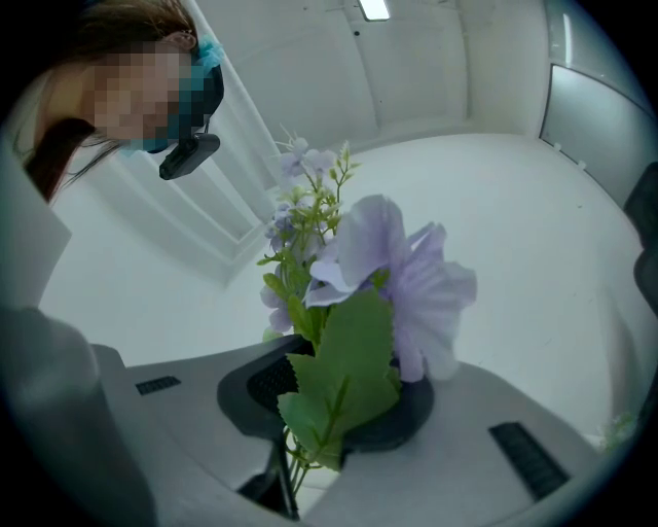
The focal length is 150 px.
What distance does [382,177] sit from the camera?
0.832m

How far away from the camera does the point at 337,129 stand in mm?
1402

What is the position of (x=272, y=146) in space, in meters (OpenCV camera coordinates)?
(-0.271, -0.545, 0.624)

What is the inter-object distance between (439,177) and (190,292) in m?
1.396

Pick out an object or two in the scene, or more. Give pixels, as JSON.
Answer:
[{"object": "blooms", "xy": [396, 273]}]

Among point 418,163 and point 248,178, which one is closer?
point 248,178

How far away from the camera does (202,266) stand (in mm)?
681

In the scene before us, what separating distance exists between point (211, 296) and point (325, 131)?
72.17 inches

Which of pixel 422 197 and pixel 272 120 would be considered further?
pixel 272 120

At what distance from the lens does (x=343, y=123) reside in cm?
136.1

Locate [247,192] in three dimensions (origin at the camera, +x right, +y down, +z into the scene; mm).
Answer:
(-463, -378, 775)

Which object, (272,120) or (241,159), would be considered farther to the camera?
(272,120)

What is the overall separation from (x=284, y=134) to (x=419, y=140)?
1311 millimetres

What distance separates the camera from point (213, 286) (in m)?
0.711

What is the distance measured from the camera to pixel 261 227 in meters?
0.958

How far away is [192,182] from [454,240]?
1296mm

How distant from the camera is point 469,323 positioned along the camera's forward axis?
34.5 cm

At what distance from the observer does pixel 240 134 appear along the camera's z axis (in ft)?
2.235
